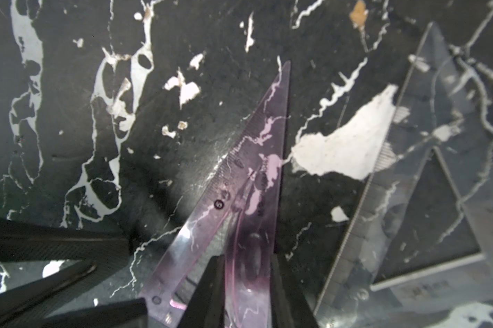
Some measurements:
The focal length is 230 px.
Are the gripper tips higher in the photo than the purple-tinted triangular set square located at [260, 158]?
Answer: No.
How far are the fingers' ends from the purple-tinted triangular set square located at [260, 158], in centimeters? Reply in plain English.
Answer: Around 4.2 centimeters to the purple-tinted triangular set square located at [260, 158].
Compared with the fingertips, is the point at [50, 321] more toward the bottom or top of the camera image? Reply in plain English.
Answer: The point at [50, 321] is nearer the bottom of the camera image than the fingertips.
